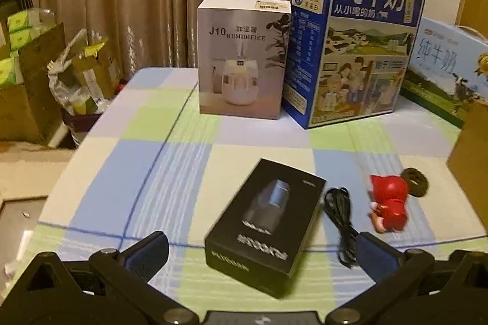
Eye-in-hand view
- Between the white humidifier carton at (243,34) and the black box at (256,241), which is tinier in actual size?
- The black box.
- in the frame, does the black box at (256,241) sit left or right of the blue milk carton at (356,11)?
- Left.
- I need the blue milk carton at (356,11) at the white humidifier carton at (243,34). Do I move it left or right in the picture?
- Left.
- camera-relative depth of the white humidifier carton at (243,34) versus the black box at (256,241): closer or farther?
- Farther.
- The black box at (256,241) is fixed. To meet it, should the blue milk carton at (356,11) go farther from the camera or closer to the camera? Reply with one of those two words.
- Closer.
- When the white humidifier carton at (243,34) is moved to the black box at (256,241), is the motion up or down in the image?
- Down.
